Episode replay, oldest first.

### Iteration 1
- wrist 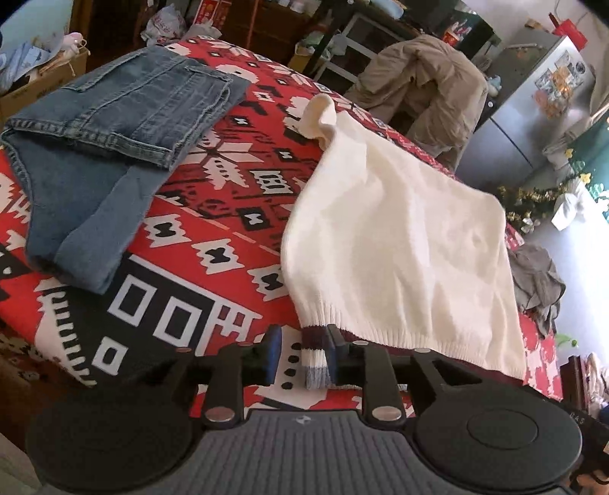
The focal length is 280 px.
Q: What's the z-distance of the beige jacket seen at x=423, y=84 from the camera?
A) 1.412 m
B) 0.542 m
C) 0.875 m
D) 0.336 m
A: C) 0.875 m
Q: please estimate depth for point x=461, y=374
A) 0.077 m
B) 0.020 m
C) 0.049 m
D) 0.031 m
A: A) 0.077 m
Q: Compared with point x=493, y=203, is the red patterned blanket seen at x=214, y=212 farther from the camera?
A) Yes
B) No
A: B) No
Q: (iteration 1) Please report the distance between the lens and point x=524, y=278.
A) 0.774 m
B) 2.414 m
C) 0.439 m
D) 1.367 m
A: C) 0.439 m
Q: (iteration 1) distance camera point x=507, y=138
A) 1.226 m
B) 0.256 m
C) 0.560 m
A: A) 1.226 m

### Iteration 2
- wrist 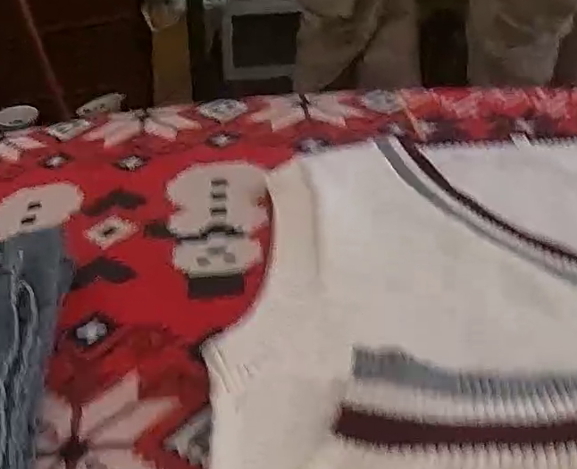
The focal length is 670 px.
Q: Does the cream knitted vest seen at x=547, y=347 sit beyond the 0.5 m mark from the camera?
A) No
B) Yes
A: A) No
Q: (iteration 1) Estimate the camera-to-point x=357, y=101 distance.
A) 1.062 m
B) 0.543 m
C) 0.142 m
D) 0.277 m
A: A) 1.062 m

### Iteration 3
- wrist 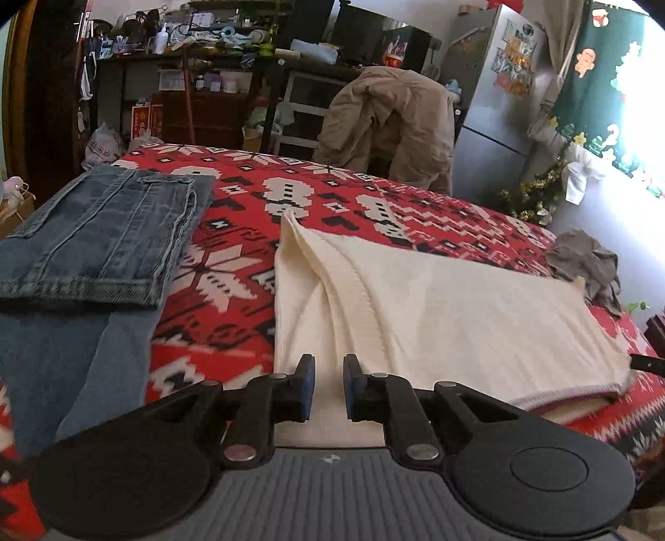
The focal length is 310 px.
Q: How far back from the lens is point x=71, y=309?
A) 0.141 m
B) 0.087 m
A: A) 0.141 m

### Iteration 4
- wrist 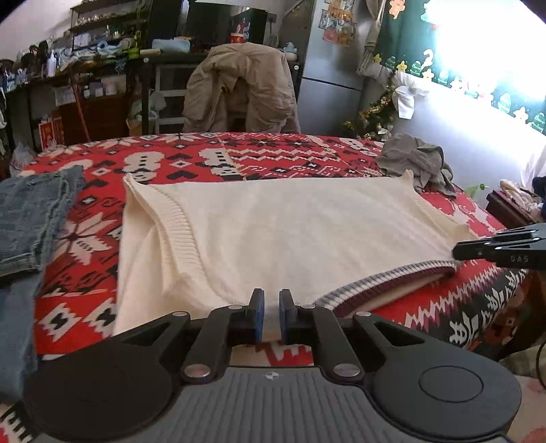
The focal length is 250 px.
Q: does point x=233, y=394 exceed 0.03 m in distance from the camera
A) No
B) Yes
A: B) Yes
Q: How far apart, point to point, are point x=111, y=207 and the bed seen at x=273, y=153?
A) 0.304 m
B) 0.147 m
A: A) 0.304 m
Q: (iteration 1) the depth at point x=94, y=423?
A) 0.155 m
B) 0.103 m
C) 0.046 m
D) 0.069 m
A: C) 0.046 m
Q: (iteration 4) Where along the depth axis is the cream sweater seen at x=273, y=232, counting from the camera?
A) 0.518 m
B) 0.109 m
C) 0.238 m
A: C) 0.238 m
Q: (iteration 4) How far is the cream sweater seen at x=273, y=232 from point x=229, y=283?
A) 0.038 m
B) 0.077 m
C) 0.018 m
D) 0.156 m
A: B) 0.077 m
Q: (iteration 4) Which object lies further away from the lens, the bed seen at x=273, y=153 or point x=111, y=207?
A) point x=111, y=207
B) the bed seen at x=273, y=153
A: B) the bed seen at x=273, y=153
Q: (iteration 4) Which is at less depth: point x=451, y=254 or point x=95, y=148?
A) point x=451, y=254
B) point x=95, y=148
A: A) point x=451, y=254
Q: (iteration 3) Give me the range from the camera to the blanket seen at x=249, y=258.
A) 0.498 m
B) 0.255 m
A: B) 0.255 m
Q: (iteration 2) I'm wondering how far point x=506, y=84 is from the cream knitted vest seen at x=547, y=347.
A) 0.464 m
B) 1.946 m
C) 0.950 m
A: C) 0.950 m
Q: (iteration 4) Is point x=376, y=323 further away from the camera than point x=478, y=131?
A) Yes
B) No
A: B) No
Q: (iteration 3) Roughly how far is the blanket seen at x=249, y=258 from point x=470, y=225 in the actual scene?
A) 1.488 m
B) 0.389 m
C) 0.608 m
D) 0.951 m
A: B) 0.389 m
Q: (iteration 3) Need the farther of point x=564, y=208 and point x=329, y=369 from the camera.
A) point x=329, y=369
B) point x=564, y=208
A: B) point x=564, y=208
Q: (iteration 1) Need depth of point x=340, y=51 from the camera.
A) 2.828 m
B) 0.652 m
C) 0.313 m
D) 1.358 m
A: D) 1.358 m
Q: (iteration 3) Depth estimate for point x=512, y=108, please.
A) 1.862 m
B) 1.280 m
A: B) 1.280 m
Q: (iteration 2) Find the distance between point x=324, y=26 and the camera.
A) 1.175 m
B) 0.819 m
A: A) 1.175 m
